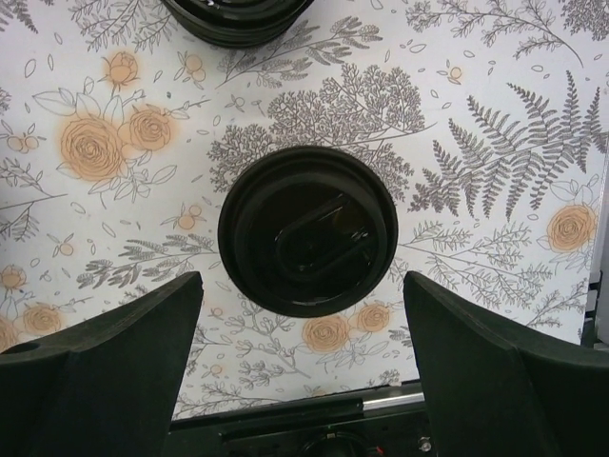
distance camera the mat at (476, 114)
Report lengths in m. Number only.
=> 0.264
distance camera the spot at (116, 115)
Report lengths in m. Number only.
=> 0.243
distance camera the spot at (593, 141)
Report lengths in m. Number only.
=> 0.278
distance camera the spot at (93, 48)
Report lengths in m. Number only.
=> 0.230
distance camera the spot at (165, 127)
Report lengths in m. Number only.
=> 0.248
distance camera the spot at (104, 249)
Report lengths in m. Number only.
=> 0.271
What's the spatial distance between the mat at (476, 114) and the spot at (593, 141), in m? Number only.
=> 0.097
